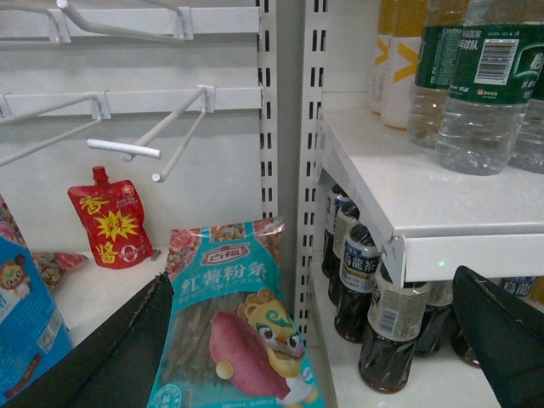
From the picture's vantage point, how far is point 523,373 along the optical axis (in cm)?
7.7

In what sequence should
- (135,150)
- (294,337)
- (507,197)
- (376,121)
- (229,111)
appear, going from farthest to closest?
(229,111)
(376,121)
(294,337)
(507,197)
(135,150)

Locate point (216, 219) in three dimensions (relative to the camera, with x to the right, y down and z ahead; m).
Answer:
(-0.115, 0.012, 0.610)

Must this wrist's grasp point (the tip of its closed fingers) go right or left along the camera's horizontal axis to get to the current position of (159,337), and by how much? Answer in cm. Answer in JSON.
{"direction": "left", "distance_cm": 4.1}

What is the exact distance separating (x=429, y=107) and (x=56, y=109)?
482 millimetres

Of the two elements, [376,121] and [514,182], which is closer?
[514,182]

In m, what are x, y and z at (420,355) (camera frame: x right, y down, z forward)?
(0.194, 0.198, 0.472)

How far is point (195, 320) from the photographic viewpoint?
1.390 ft

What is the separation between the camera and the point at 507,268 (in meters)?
0.235

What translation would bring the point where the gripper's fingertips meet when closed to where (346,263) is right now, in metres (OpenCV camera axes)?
(0.077, 0.044, 0.349)

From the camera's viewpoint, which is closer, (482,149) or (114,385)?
(114,385)

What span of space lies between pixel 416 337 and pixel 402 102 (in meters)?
0.273

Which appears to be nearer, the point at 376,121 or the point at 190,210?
the point at 376,121

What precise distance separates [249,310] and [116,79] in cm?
36.4

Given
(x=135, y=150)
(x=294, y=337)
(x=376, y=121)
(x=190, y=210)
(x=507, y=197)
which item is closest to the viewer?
(x=135, y=150)

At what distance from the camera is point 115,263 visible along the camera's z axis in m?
0.567

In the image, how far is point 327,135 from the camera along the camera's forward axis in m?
0.450

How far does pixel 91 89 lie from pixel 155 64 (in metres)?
0.097

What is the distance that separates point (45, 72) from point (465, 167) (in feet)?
1.738

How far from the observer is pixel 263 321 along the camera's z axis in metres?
0.413

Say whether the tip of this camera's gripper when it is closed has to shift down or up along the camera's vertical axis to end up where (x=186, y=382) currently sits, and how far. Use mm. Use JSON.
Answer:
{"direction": "down", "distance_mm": 153}

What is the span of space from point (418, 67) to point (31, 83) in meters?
0.497

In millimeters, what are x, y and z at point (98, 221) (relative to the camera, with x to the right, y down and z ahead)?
(-283, 13, 528)

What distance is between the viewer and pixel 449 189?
0.925ft

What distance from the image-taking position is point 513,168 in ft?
1.057

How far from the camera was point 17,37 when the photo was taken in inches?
17.15

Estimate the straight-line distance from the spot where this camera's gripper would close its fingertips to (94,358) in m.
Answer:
0.057
